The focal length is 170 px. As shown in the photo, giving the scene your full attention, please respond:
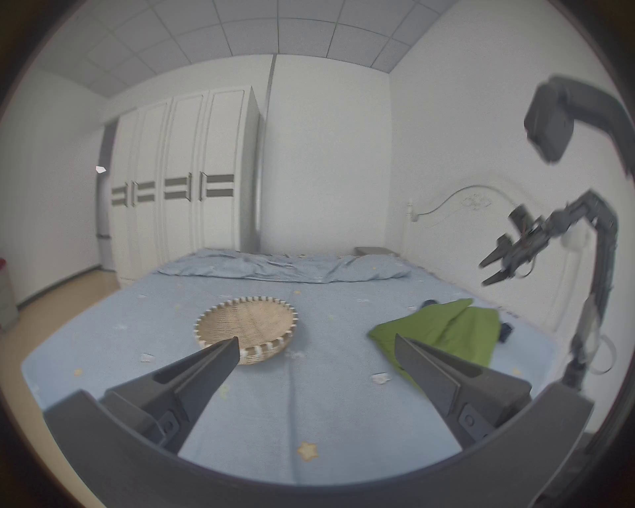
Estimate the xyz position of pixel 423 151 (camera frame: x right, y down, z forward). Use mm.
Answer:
(958, -929, 1255)

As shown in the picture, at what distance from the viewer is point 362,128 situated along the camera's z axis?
5.717ft

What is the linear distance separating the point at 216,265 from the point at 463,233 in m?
1.550

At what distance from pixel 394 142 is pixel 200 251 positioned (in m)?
2.334

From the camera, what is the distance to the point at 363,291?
0.846 meters

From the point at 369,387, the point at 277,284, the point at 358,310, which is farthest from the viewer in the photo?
the point at 277,284

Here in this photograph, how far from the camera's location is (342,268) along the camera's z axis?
101.9cm

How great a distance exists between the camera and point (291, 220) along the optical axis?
1891mm

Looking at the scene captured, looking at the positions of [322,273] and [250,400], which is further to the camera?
[322,273]

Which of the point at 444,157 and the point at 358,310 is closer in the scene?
the point at 358,310

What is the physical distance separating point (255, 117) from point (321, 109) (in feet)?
2.584

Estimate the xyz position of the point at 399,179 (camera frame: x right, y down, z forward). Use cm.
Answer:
(90.8, -83.6, 170.3)

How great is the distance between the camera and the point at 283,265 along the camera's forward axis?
974 millimetres

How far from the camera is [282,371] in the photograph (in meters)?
0.354

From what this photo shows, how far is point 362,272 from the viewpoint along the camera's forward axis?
3.330ft

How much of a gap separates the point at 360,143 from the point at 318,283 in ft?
5.873

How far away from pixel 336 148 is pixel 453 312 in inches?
76.05

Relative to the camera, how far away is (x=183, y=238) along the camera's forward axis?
4.139 ft

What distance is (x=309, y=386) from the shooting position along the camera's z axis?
319 millimetres

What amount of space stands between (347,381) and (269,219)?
69.56 inches

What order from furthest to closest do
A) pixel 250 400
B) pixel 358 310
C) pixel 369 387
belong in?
pixel 358 310 > pixel 369 387 > pixel 250 400

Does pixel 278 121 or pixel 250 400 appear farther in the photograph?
pixel 278 121

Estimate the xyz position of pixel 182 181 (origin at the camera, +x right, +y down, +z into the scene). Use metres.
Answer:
(-1.140, -0.620, 1.152)
